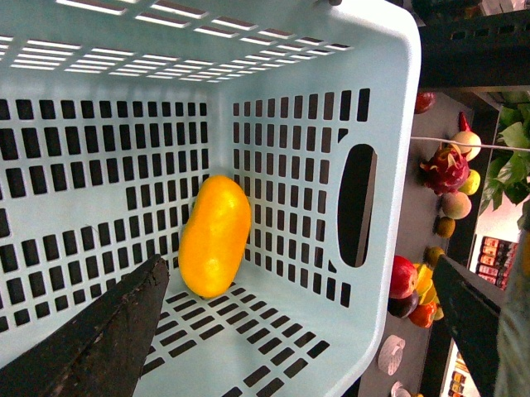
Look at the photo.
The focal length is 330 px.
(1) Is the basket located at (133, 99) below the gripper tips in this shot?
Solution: No.
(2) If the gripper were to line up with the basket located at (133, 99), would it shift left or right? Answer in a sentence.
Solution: With respect to the fingers, the basket is located on the left.
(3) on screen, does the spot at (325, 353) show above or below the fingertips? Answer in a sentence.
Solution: In the shot, the spot at (325, 353) is below the fingertips.
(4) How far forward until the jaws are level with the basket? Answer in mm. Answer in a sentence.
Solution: Measured along the approach axis, the fingertips are short of the basket by 213 millimeters.
